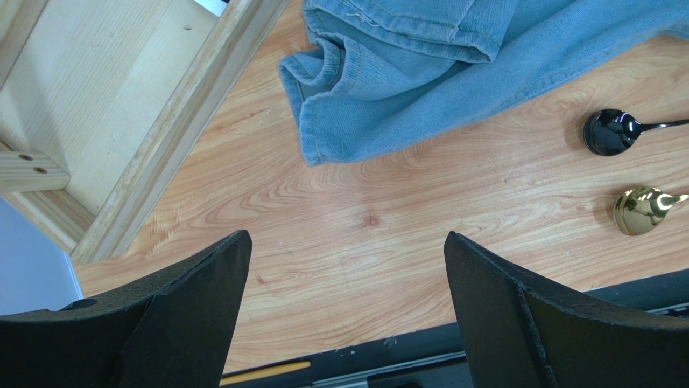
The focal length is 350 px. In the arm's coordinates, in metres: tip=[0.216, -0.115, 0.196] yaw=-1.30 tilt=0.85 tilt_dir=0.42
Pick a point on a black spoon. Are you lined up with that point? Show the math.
Black spoon: at (611, 132)
Going straight down, the gripper lands at: (382, 209)
Error right in the picture ≈ 0.186 m
Error up in the picture ≈ 0.067 m
Picture right, in the arm's axes = (cos(yaw), sin(yaw)) = (cos(-1.30), sin(-1.30)) = (0.267, -0.964)
Picture up, in the arm's axes = (-sin(yaw), cos(yaw)) = (0.964, 0.267)
Move = error right × picture right + error up × picture up = 0.186 × (0.267, -0.964) + 0.067 × (0.964, 0.267) = (0.114, -0.161) m
New position = tip + move = (0.216, -0.115) + (0.114, -0.161) = (0.330, -0.276) m
Length of the move = √(0.114² + (-0.161)²) = 0.197 m
Lined up (within 0.02 m)? 0.197 ≥ 0.02, so no
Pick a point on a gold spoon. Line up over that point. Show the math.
Gold spoon: at (643, 210)
Going straight down, the gripper lands at: (382, 209)
Error right in the picture ≈ 0.210 m
Error up in the picture ≈ 0.005 m
Picture right, in the arm's axes = (cos(yaw), sin(yaw)) = (cos(-1.30), sin(-1.30)) = (0.267, -0.964)
Picture up, in the arm's axes = (-sin(yaw), cos(yaw)) = (0.964, 0.267)
Move = error right × picture right + error up × picture up = 0.210 × (0.267, -0.964) + 0.005 × (0.964, 0.267) = (0.061, -0.201) m
New position = tip + move = (0.216, -0.115) + (0.061, -0.201) = (0.277, -0.316) m
Length of the move = √(0.061² + (-0.201)²) = 0.210 m
Lined up before moving (within 0.02 m)? 0.210 ≥ 0.02, so no
